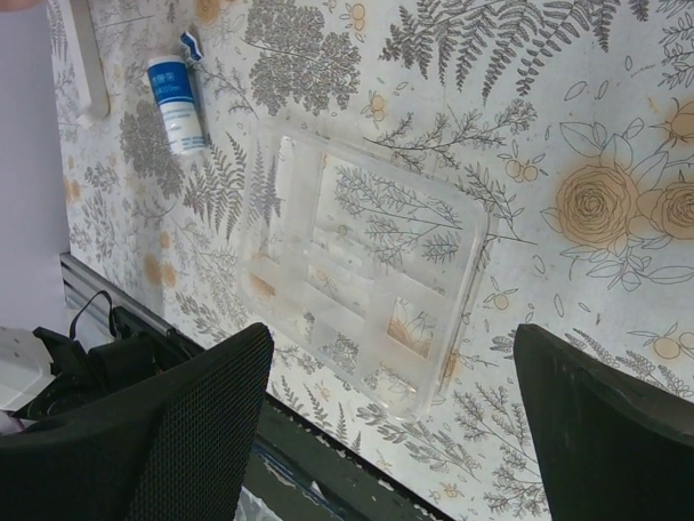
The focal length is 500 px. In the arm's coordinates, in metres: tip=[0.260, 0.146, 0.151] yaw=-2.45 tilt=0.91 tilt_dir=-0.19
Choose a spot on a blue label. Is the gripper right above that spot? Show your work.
Blue label: at (168, 72)
Spot straight below the gripper: (572, 253)
Gap right in the picture ≈ -0.345 m
Gap up in the picture ≈ 0.124 m
Picture right, in the arm's axes = (cos(yaw), sin(yaw)) = (cos(-2.45), sin(-2.45)) = (-0.770, -0.638)
Picture up, in the arm's axes = (-sin(yaw), cos(yaw)) = (0.638, -0.770)
Move = gap right × picture right + gap up × picture up = -0.345 × (-0.770, -0.638) + 0.124 × (0.638, -0.770) = (0.345, 0.125) m
New position = tip + move = (0.260, 0.146) + (0.345, 0.125) = (0.605, 0.271) m
Distance to move = √(0.345² + 0.125²) = 0.367 m
Lined up (within 0.02 m)? 0.367 ≥ 0.02, so no
